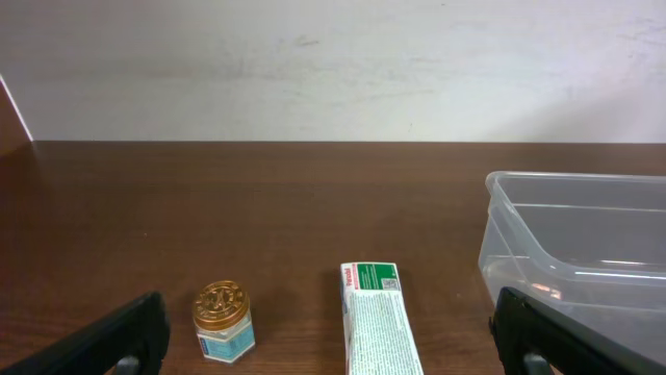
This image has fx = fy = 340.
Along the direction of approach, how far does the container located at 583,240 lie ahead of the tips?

211mm more.

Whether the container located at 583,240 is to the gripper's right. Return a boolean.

True

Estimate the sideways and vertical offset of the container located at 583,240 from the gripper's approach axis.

You'd move 253mm to the right and 124mm down.

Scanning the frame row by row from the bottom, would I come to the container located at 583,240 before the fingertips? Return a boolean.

False.

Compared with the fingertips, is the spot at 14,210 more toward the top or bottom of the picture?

The spot at 14,210 is nearer the top of the picture than the fingertips.

